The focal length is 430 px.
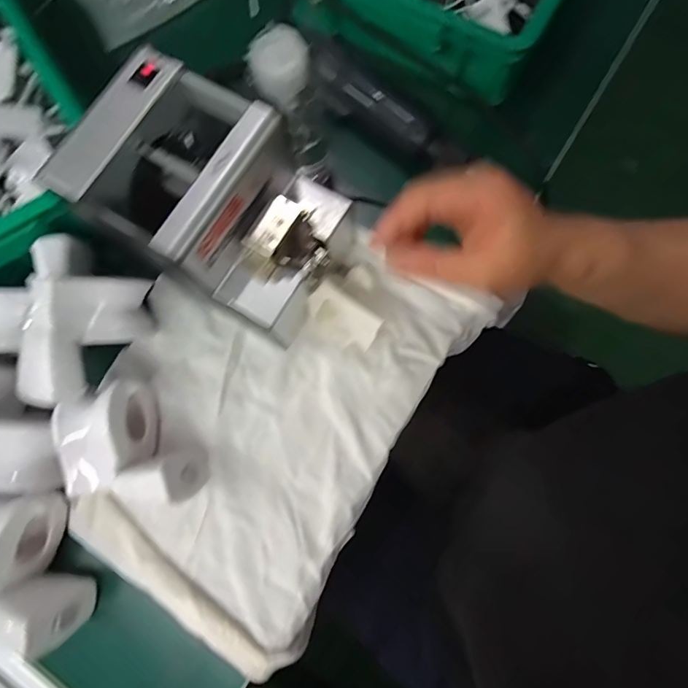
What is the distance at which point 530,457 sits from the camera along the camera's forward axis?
405 mm

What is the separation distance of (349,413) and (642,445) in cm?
25.3

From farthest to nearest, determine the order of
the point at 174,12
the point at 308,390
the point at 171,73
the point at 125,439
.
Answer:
the point at 174,12 → the point at 308,390 → the point at 125,439 → the point at 171,73

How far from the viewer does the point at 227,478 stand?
0.378 meters

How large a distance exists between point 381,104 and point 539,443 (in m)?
0.361

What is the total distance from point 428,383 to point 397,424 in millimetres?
47

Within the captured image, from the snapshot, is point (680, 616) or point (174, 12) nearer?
point (680, 616)

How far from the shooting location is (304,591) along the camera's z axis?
35.9cm

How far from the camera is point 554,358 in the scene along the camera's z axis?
0.610m

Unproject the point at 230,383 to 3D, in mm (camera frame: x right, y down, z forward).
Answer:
(-105, 37, 396)

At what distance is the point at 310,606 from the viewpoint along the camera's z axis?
358mm

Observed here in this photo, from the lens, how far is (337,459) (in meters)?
0.379

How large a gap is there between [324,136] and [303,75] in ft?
0.409

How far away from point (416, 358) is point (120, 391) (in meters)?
0.253

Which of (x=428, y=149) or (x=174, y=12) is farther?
(x=174, y=12)

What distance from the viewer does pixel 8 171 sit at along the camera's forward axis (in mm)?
387

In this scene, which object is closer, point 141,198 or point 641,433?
point 141,198

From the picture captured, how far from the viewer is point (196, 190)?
278mm

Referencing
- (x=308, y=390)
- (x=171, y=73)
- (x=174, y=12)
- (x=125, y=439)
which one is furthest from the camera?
(x=174, y=12)

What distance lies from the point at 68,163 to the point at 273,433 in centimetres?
25.6

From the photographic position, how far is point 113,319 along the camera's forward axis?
0.352 meters

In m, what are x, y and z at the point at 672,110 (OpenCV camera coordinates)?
(0.639, -0.454, 0.832)

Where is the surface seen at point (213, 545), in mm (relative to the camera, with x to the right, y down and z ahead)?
(-112, 173, 366)
